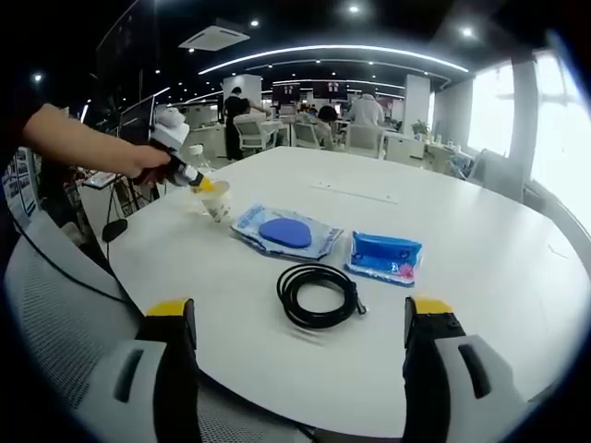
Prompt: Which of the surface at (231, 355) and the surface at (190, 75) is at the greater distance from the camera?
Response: The surface at (190, 75), I'd say.

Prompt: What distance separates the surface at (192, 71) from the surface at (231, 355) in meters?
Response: About 6.57 meters apart.

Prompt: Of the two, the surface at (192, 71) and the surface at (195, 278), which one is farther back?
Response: That would be the surface at (192, 71).

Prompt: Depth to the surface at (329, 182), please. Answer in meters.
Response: Somewhere near 0.67 meters.

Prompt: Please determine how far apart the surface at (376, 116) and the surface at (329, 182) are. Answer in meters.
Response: ~2.23 meters

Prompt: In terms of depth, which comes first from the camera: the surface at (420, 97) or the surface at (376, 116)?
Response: The surface at (376, 116).

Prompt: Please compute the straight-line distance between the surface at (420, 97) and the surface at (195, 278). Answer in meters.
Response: 6.08 meters

